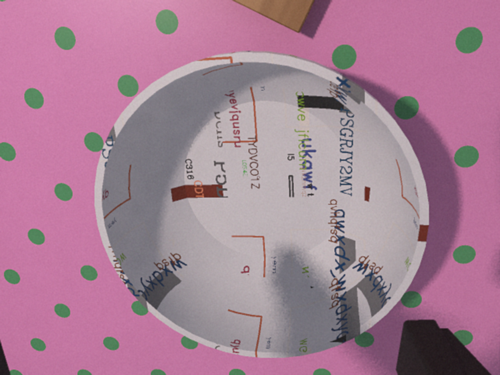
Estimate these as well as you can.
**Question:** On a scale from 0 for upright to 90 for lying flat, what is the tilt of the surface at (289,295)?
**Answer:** 34°

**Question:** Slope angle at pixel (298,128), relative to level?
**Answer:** 0°

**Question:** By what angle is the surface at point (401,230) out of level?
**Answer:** 74°

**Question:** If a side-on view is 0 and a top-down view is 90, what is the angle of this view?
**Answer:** 66°

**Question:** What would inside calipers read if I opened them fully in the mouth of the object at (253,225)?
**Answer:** 12 cm

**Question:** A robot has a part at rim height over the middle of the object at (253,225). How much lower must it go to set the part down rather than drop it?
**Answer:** 4 cm

